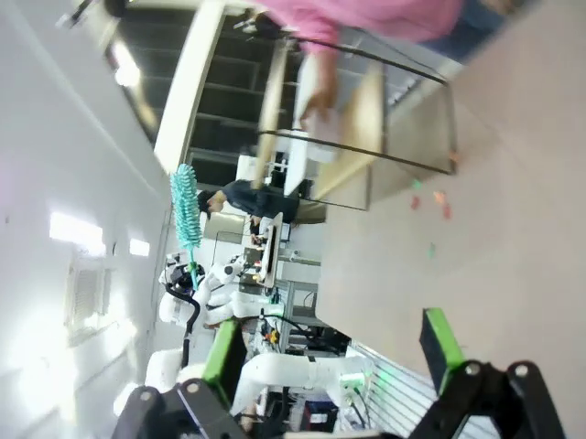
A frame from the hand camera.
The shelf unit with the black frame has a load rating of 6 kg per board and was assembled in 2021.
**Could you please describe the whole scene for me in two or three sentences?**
The photo is turned on its side and shows a bright indoor room with white robot arms, a person in dark clothes and a cap, and someone in pink reaching towards a shelf unit with wooden boards and a black frame. A fluffy turquoise duster is held up near the middle, and small coloured scraps lie on the pale floor. Black and green gripper fingers show at the bottom edge.

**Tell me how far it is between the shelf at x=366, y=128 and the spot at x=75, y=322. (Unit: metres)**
3.17

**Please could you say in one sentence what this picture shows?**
It shows a sideways view of a room with robot arms, a turquoise duster, and a person in pink reaching towards a wooden-board shelf unit.

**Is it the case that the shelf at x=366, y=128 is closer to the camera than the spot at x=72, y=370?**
Yes

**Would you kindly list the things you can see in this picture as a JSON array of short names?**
["turquoise duster", "white robot arms", "black and green gripper fingers", "shelf unit with wooden boards", "person in pink", "person in dark clothes", "small coloured scraps", "pale floor", "slotted metal plate", "ceiling lights"]

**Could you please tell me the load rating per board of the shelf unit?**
6 kg per board

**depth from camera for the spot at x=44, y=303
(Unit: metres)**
2.09

